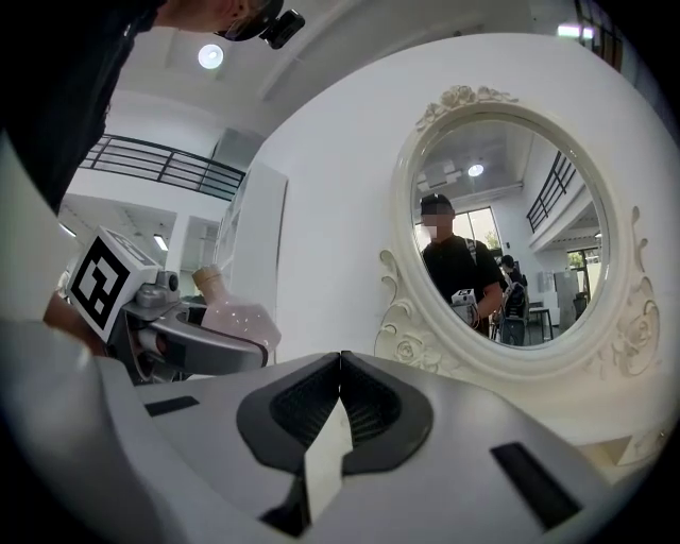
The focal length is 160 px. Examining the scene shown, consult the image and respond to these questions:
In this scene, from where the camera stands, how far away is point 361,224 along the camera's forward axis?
0.497 metres

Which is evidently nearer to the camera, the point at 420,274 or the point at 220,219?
the point at 420,274

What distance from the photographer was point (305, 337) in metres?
0.618

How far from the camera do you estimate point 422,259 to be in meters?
0.313

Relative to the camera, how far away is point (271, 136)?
1.855 metres

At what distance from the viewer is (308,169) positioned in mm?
807

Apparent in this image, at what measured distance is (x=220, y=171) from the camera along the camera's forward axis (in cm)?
247.9

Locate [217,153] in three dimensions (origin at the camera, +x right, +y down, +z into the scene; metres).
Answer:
(-3.116, -3.014, 2.898)

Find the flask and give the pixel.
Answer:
(239, 320)

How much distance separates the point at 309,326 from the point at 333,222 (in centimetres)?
41.3

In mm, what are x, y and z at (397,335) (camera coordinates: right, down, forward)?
(122, 134, 323)

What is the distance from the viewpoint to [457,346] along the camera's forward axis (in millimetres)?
232

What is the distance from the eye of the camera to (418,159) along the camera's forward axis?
1.111 feet

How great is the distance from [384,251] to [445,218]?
0.525 ft

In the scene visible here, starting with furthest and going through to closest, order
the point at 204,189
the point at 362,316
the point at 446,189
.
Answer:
1. the point at 204,189
2. the point at 362,316
3. the point at 446,189

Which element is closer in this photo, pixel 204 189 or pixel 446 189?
pixel 446 189

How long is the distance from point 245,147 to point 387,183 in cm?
520.1

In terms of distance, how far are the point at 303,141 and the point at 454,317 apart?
132.7 cm
